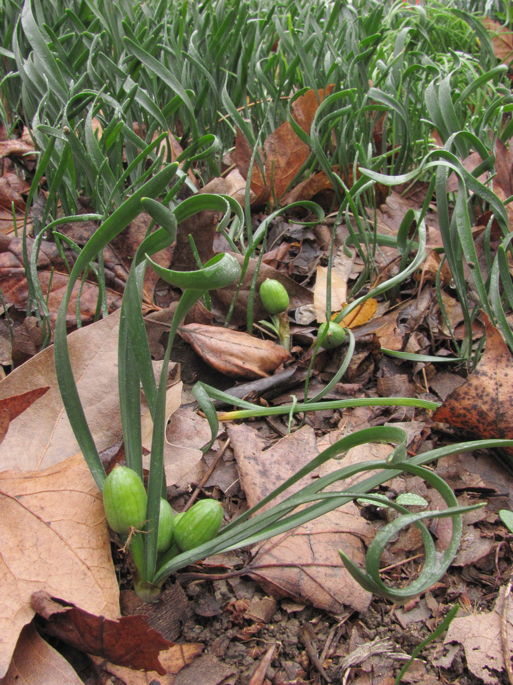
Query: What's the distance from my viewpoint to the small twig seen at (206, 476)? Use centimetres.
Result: 26.3 cm
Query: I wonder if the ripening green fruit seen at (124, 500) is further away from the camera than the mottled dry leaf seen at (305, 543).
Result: no
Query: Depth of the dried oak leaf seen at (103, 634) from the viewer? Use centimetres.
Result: 19.2 cm
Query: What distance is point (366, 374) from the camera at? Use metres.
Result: 0.322 m
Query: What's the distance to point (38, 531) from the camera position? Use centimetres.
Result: 20.5 cm
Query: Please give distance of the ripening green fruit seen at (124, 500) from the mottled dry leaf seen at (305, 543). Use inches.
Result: 2.9 in
